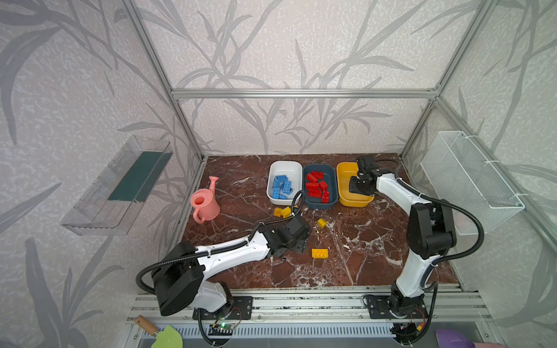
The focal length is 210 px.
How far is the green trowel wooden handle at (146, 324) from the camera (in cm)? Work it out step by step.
Real size ~ 8.5 cm
Endpoints: (136, 316), (156, 333)
Size in the image = sqrt((156 - 136)**2 + (333 - 316)**2) = 26 px
Depth = focal length * real size / size in the image = 210 * 8.5 / 26 = 68.7 cm
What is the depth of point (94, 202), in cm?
61.7
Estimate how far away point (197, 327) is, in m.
0.708
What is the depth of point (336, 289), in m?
0.817
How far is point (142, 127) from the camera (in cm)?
81.7
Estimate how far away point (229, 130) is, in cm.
114.6
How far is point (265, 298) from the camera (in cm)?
78.1
